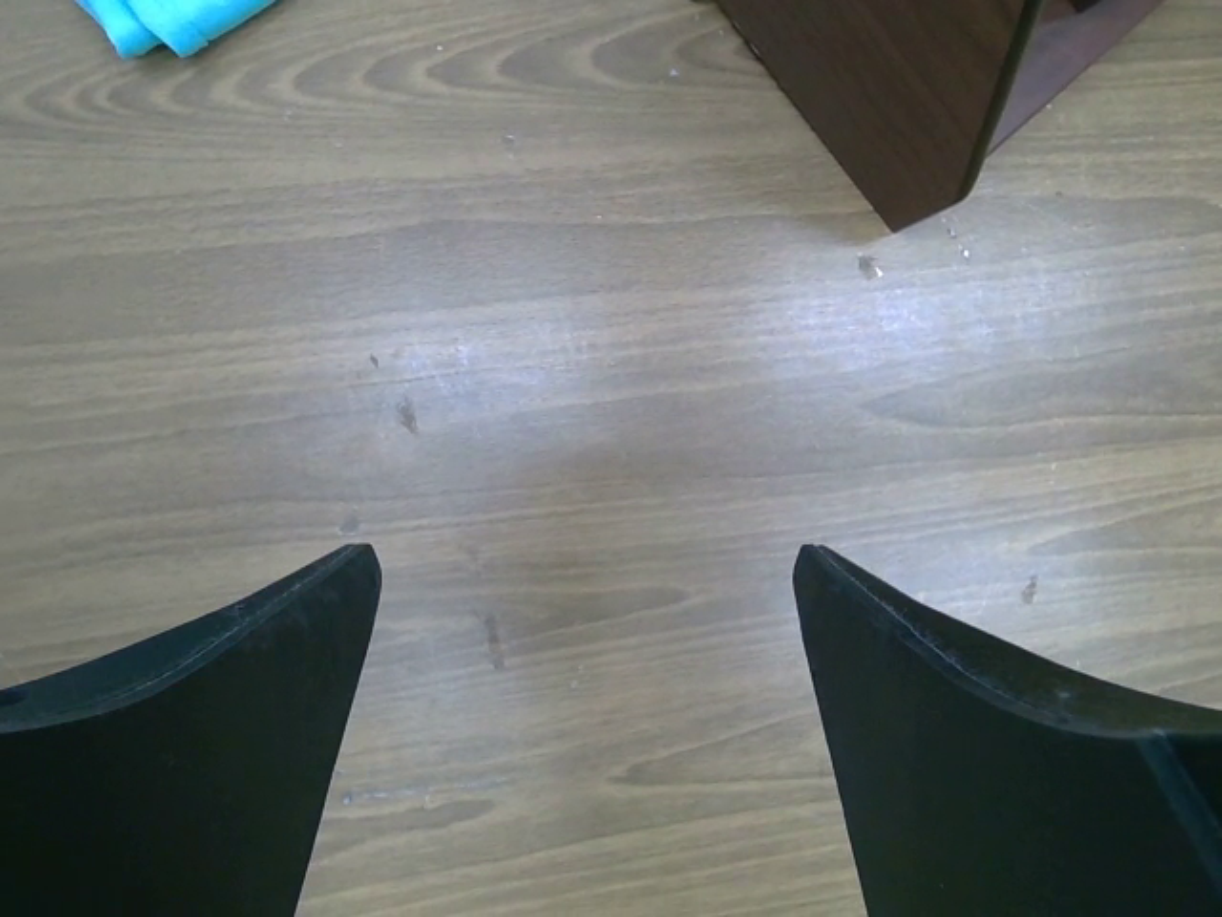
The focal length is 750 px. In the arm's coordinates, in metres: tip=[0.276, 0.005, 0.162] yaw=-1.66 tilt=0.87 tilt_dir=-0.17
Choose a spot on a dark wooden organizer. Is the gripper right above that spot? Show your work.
Dark wooden organizer: pixel (913, 86)
Spot straight below the gripper: (565, 512)
Error right in the picture ≈ 0.108 m
Error up in the picture ≈ 0.137 m
Picture right, in the arm's axes = (cos(yaw), sin(yaw)) = (cos(-1.66), sin(-1.66)) = (-0.089, -0.996)
Picture up, in the arm's axes = (-sin(yaw), cos(yaw)) = (0.996, -0.089)
Move = error right × picture right + error up × picture up = 0.108 × (-0.089, -0.996) + 0.137 × (0.996, -0.089) = (0.127, -0.120) m
Goal = tip + move = (0.276, 0.005) + (0.127, -0.120) = (0.403, -0.115) m
Length of the move = √(0.127² + (-0.120)²) = 0.175 m
Lined up (within 0.02 m)? 0.175 ≥ 0.02, so no
